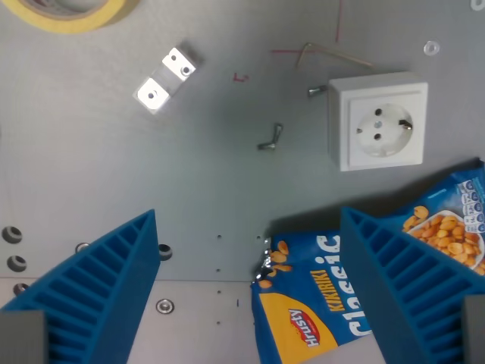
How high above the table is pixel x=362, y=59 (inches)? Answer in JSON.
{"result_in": 0.0}
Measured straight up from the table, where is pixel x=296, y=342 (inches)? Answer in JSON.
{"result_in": 1.4}
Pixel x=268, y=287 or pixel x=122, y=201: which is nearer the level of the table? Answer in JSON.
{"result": "pixel x=122, y=201"}
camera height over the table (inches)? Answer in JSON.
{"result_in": 14.7}
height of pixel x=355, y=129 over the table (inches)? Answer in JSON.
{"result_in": 2.0}
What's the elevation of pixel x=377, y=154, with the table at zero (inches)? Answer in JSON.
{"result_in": 1.9}
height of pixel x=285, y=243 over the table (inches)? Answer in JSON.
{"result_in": 1.4}
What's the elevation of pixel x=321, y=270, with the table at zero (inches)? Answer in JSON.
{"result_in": 1.7}
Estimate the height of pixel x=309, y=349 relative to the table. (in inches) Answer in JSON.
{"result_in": 1.4}
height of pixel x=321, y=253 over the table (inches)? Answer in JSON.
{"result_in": 1.8}
